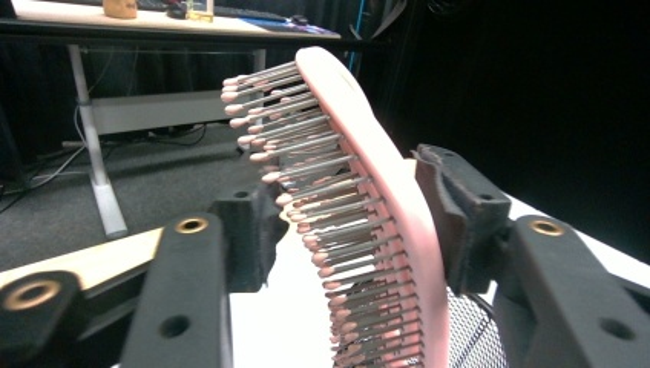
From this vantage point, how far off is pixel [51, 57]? 127.0 centimetres
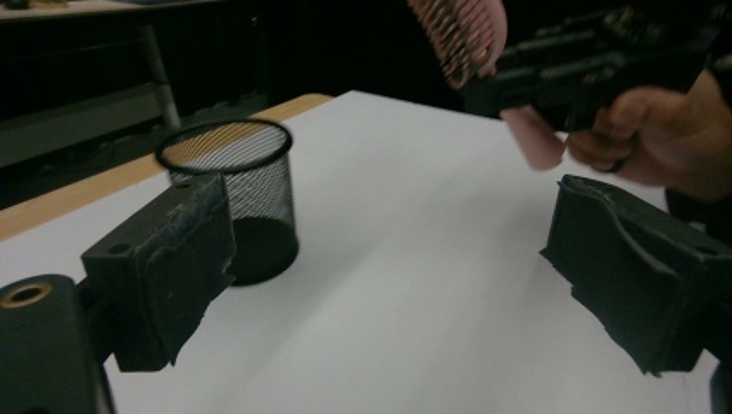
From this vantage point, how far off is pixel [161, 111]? 170.0 centimetres
